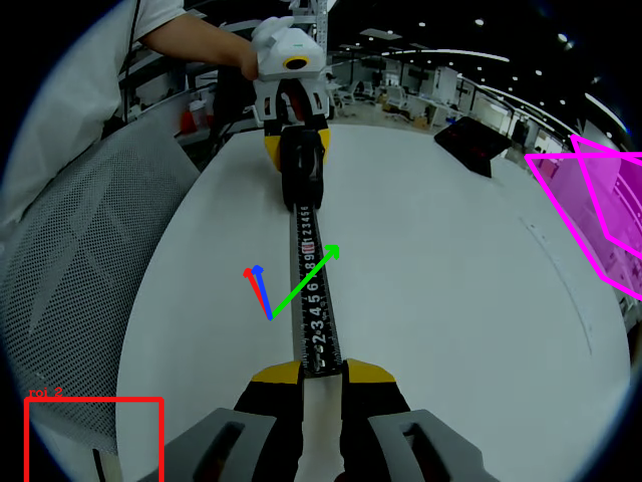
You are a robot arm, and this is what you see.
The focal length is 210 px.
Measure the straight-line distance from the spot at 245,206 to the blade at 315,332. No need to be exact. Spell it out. one hundred eighty-seven millimetres
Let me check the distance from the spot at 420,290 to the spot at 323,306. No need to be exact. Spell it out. eighty-nine millimetres
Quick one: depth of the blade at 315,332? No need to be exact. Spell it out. one hundred twenty-nine millimetres
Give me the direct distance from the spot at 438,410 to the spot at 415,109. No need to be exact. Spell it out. four thousand seven hundred fifty-eight millimetres
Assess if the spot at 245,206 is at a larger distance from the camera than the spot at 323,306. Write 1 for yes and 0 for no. 1
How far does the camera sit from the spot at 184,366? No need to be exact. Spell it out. one hundred nineteen millimetres
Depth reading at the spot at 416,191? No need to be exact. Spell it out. two hundred seventy-seven millimetres
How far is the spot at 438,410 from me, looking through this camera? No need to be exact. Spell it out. one hundred four millimetres
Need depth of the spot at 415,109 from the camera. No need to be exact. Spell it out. three thousand two hundred seventy-seven millimetres
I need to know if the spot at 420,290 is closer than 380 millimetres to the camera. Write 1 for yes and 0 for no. 1
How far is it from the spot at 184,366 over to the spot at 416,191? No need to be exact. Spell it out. three hundred thirty-six millimetres
